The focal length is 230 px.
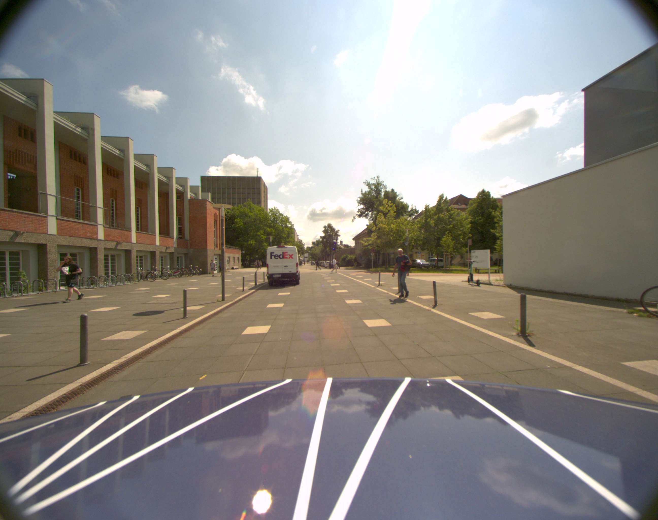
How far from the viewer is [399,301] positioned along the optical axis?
8873 millimetres

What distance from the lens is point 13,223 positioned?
36.6ft

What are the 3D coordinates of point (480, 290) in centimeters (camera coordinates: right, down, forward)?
(695, 130, 1068)

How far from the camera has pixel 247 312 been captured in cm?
788

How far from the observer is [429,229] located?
28371 millimetres

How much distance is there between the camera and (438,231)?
2820 centimetres

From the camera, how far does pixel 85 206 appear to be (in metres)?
17.4

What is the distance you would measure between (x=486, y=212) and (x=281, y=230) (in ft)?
164

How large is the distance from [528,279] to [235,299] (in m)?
13.0

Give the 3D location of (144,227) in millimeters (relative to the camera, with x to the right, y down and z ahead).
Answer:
(-18957, -3589, 23621)

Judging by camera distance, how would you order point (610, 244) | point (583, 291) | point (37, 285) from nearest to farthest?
point (610, 244), point (583, 291), point (37, 285)

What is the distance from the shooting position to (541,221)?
948cm

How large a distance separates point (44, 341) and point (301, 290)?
924 cm

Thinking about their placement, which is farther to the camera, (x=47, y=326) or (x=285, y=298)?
(x=285, y=298)

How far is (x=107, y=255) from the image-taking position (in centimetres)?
1723

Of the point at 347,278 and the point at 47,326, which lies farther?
the point at 347,278

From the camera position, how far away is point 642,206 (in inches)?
260

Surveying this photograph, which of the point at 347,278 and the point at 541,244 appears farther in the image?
the point at 347,278

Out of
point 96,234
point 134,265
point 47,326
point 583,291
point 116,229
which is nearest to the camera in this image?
point 47,326

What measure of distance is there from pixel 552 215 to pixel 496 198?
41914 mm

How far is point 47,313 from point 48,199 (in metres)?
9.35

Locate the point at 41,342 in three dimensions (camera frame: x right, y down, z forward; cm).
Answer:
(-629, 174, 503)

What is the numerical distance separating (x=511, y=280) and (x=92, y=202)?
25.4m
